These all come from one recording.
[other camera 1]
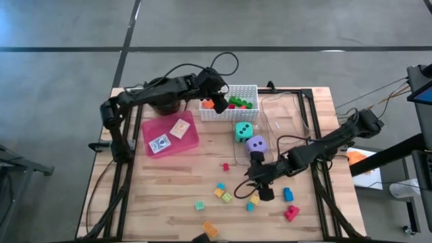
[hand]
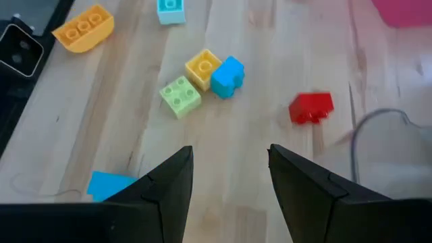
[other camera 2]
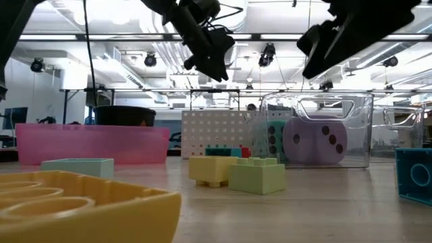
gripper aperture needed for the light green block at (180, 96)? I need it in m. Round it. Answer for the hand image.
0.03 metres

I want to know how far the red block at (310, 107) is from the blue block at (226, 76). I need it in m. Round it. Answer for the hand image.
0.09 metres

